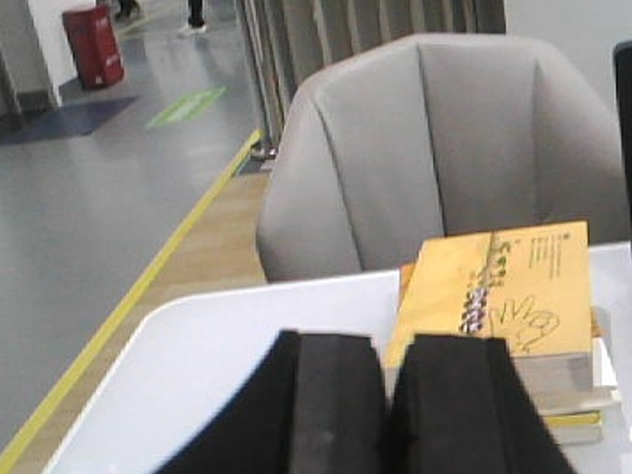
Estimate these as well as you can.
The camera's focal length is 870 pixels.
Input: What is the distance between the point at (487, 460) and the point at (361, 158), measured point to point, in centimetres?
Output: About 103.9 centimetres.
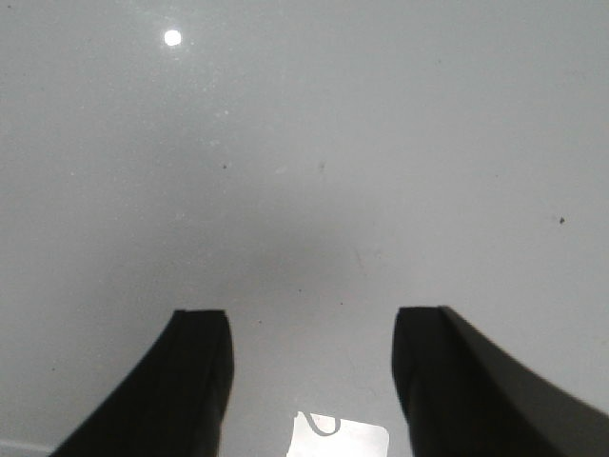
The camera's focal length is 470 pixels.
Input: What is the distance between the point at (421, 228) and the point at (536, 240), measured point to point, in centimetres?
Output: About 7.1 centimetres.
